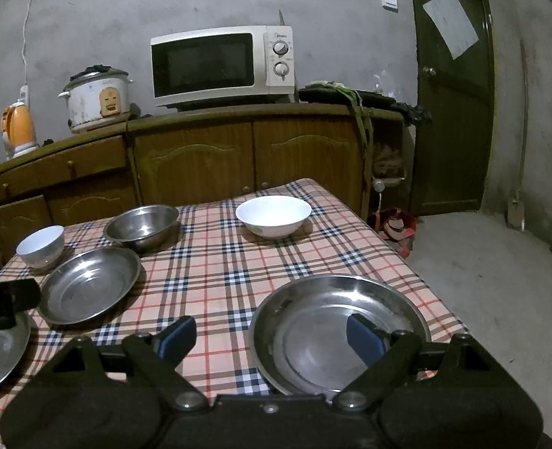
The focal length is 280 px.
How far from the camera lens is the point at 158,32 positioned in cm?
98.5

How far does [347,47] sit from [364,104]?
57.3 centimetres

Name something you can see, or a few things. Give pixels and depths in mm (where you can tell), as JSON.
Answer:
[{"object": "steel bowl", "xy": [142, 225], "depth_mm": 580}, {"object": "dark door", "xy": [453, 101], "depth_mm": 1391}, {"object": "wider white bowl", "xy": [273, 215], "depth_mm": 606}, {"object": "small white bowl", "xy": [41, 245]}]

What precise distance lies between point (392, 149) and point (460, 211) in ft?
3.85

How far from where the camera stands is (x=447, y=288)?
3.429 ft

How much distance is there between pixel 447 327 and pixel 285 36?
0.89m

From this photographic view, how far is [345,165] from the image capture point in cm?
90.1

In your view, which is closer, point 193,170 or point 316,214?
point 316,214

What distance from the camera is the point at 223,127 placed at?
78.9 cm

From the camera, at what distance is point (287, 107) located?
2.600ft

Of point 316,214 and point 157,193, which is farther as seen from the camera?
point 157,193

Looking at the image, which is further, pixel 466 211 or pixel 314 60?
pixel 466 211

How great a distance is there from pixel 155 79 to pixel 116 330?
0.77 m

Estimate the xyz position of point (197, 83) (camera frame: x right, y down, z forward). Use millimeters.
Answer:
(-246, -457, 787)

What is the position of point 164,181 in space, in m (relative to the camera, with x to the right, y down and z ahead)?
(-0.346, -0.141, 0.820)

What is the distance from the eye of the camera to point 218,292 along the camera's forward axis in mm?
403

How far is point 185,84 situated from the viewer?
78.2 centimetres

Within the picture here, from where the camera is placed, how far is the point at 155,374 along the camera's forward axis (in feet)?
0.20
